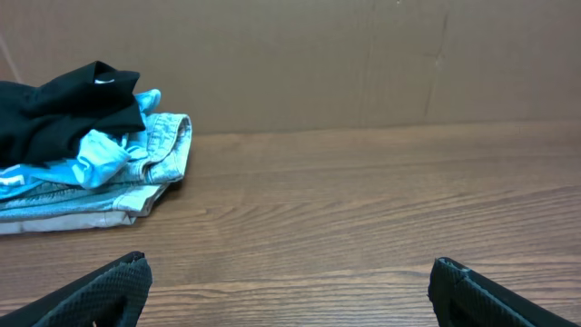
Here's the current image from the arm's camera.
[request] Is the gripper to the left of the black fabric located at (51, 113) in the image? Yes or no?
[reply] No.
[request] How far ahead, along the approach direction, is the black fabric located at (51, 113) from the gripper fingers? No need to be exact. Don't use digits.
[reply] Twenty-seven centimetres.
